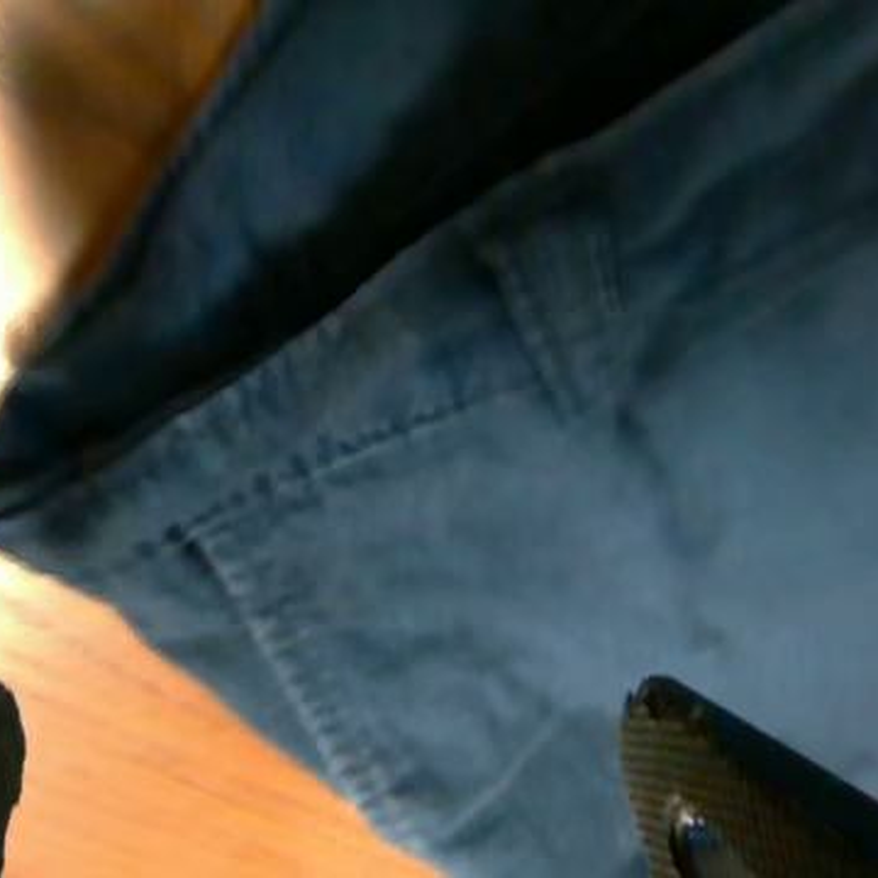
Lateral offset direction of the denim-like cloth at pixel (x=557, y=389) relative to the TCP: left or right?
Right
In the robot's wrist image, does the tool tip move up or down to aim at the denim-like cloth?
Up
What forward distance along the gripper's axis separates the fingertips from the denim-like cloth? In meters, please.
0.06 m
